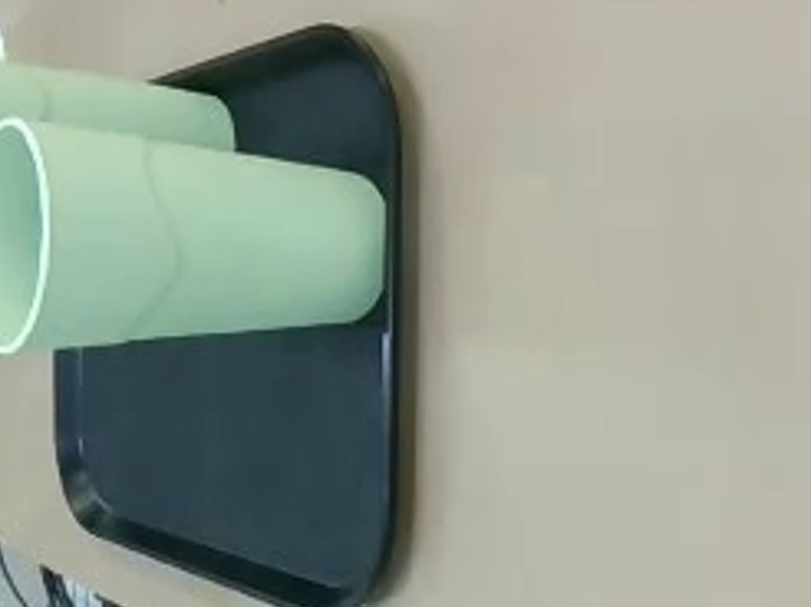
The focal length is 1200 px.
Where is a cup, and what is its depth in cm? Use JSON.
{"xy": [107, 239], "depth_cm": 40.8}
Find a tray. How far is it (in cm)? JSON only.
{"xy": [232, 460], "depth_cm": 61.1}
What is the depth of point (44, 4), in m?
0.792
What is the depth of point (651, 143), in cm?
38.1
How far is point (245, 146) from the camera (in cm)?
58.0
